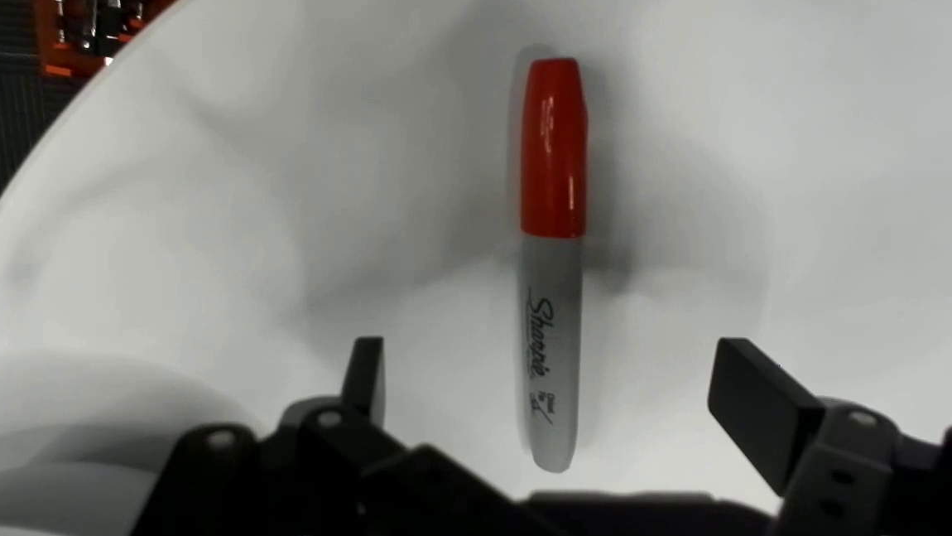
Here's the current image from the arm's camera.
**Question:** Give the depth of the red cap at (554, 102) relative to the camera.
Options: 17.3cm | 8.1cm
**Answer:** 17.3cm

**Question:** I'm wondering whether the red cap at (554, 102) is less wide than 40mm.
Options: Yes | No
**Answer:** Yes

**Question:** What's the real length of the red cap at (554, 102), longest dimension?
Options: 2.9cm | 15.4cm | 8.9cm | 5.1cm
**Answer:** 5.1cm

